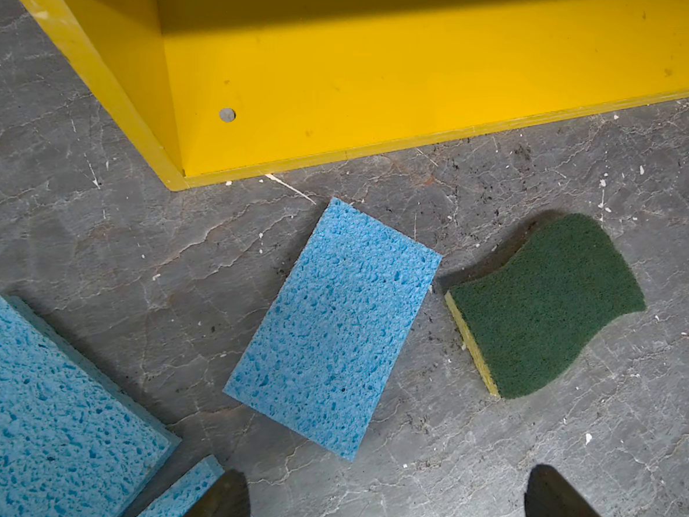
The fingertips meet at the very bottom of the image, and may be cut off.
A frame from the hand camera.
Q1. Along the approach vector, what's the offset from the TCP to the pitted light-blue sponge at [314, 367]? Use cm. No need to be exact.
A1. Estimated 11 cm.

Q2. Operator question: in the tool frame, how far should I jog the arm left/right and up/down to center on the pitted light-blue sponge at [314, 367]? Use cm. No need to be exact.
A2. It's 4 cm to the left and 5 cm down in the gripper's frame.

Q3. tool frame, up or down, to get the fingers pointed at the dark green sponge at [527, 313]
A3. For pointing at the dark green sponge at [527, 313], the required vertical shift in the gripper's own frame is down.

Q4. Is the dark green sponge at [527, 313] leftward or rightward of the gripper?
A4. I'm going with right.

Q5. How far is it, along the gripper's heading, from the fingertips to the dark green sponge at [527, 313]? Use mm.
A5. Still 132 mm.

